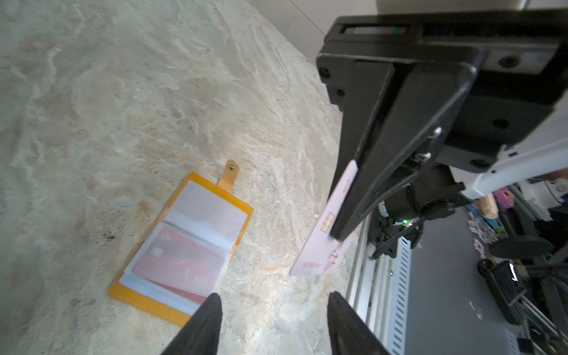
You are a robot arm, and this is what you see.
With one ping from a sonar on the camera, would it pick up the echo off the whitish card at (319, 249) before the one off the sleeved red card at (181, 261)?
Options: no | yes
yes
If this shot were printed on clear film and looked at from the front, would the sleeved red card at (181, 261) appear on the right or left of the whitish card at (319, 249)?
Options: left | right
left
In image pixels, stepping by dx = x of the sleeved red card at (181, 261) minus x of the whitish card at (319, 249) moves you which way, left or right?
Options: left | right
left
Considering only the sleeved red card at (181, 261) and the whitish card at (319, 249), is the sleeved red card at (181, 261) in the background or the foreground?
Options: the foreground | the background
the background
